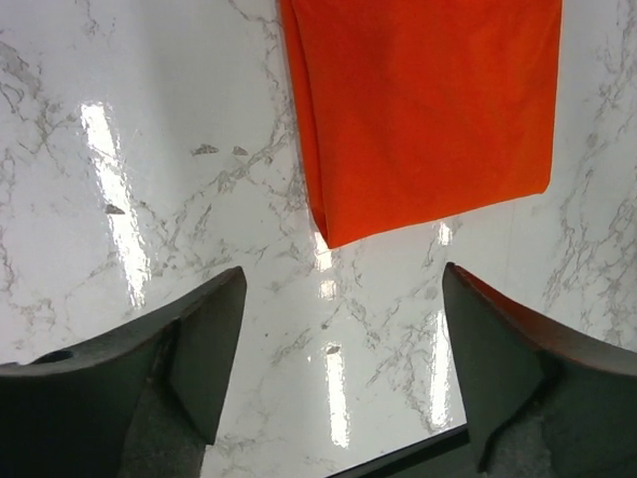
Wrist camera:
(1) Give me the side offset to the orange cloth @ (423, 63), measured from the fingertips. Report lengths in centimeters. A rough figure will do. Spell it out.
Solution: five centimetres right
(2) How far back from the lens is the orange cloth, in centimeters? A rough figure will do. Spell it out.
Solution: twenty-six centimetres
